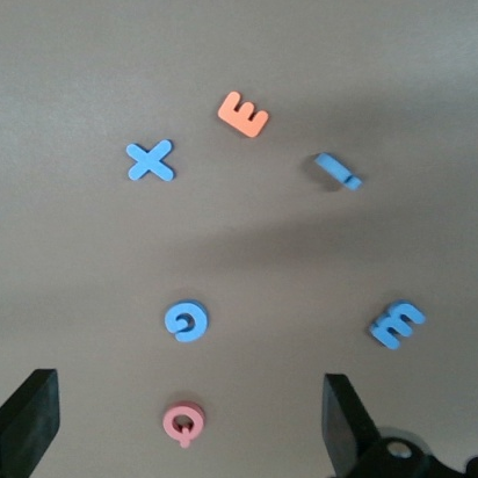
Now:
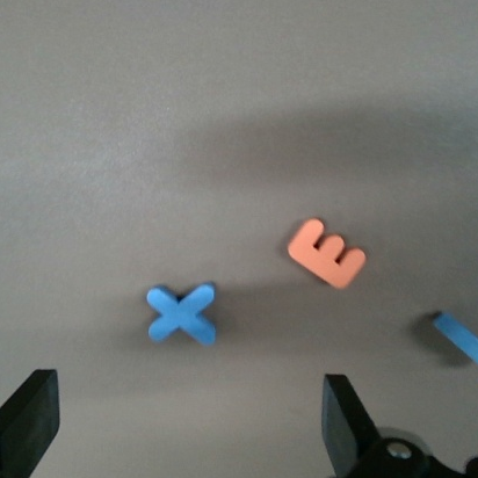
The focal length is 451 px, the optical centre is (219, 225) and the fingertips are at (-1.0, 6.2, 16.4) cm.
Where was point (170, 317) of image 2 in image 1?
[143, 163]
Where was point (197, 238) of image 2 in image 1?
[158, 109]
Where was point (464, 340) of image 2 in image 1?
[331, 166]
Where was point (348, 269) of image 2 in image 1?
[257, 124]
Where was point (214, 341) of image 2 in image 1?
[172, 178]
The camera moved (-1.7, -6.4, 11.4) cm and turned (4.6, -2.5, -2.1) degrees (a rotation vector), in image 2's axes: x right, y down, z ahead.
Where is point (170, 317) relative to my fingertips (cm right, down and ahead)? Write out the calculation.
Match in image 1: (143, 163)
Lens distortion: small
Without the rotation = (143, 163) rotated by (-4.6, 2.5, 2.1) degrees = (165, 197)
Parallax in y = 197 - 317 = -120 px
Pixels from centre = 197 - 225 = -28 px
Depth = (focal length * move down - pixels from centre * move ahead) / parallax = (451 * (-6.4) - (-28) * 11.4) / (-120) = (-2886.4 - (-319.2)) / (-120) = -2567.2 / (-120) = 21.4 cm
Right of the camera = (x - centre x) * depth / focal length = (170 - 219) * 21.4 / 451 = -2.3 cm
Down from the camera = (y - centre y) * depth / focal length = (317 - 225) * 21.4 / 451 = 4.4 cm
Offset = (right, down, depth) - fingertips = (-2.3, 4.4, 21.4) - (-1.0, 6.2, 16.4) = (-1.3, -1.8, 5.0) cm
Would closing now pinch that exact spot? no
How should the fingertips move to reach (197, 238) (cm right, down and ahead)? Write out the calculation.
Match in image 1: (158, 109)
Lens distortion: small
Without the rotation = (158, 109) rotated by (-4.6, 2.5, 2.1) degrees = (182, 146)
Parallax in y = 146 - 238 = -92 px
Pixels from centre = 146 - 225 = -79 px
Depth = (focal length * move down - pixels from centre * move ahead) / parallax = (451 * (-6.4) - (-79) * 11.4) / (-92) = (-2886.4 - (-900.6)) / (-92) = -1985.8 / (-92) = 21.6 cm
Right of the camera = (x - centre x) * depth / focal length = (197 - 219) * 21.6 / 451 = -1.1 cm
Down from the camera = (y - centre y) * depth / focal length = (238 - 225) * 21.6 / 451 = 0.6 cm
Offset = (right, down, depth) - fingertips = (-1.1, 0.6, 21.6) - (-1.0, 6.2, 16.4) = (-0.1, -5.6, 5.2) cm
Would closing now pinch that exact spot? no
